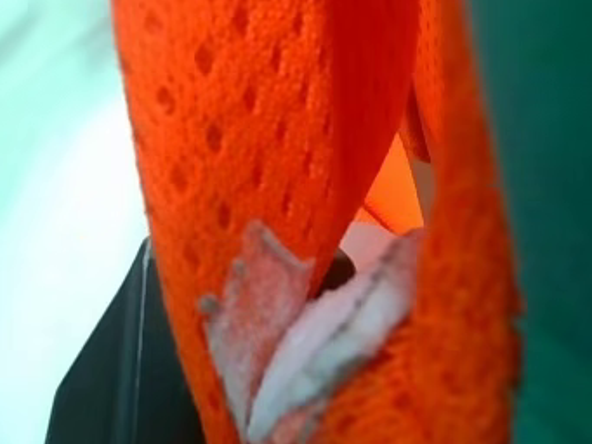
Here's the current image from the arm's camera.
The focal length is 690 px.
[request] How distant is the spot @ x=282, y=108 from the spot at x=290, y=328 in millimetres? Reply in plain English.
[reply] Approximately 19 mm.
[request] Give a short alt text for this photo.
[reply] Close-up of orange mesh fabric
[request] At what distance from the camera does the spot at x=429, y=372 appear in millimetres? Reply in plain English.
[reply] Its depth is about 56 mm.
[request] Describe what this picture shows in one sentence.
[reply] A close-up, slightly blurry view of bright orange mesh fabric with a worn whitish patch on it, with a dark green area on the right and a bright, pale background on the left.
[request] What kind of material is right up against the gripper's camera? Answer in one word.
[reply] Fabric
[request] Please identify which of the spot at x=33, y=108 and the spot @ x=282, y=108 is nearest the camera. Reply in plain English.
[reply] The spot @ x=282, y=108 is closest.
